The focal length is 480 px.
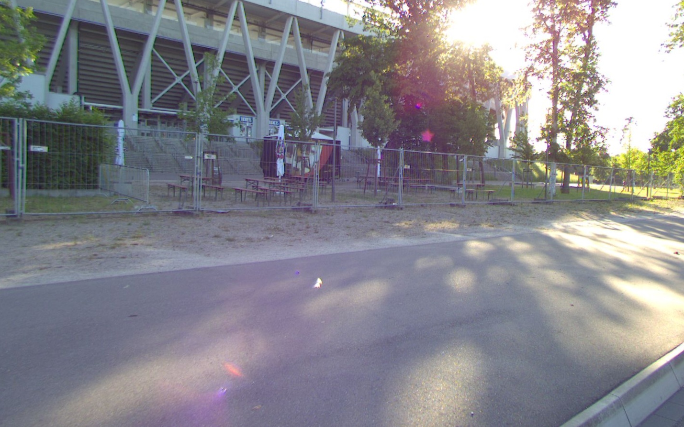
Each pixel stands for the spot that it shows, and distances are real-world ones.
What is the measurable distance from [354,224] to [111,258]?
596 centimetres

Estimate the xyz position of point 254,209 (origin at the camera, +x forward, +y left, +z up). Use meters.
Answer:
(13.91, 2.52, 0.14)

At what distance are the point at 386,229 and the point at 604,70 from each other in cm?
2814

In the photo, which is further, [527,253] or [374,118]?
[374,118]

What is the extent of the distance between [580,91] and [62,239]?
1348 inches

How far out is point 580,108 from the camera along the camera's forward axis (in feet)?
101

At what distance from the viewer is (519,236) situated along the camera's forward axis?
10.6 metres

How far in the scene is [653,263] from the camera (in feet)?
25.6

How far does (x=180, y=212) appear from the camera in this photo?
11.8 meters

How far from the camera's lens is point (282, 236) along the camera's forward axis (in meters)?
9.00

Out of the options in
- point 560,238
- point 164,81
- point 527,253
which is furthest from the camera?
point 164,81

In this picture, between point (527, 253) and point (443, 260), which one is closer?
point (443, 260)

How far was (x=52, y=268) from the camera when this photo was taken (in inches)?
232

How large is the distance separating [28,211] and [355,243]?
7.86 meters

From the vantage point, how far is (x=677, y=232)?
12855 millimetres

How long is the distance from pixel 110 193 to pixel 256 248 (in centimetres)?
1007

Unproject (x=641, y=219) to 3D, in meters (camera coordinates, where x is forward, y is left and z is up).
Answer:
(16.02, -10.25, -0.19)

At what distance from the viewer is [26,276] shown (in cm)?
549

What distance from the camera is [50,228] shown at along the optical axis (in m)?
8.74

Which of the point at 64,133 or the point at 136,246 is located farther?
the point at 64,133

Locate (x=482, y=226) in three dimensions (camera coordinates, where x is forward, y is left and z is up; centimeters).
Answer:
(1230, -367, -32)

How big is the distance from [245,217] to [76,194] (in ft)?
22.7

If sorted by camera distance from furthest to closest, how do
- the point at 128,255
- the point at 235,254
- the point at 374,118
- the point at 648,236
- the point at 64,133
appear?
the point at 374,118, the point at 64,133, the point at 648,236, the point at 235,254, the point at 128,255
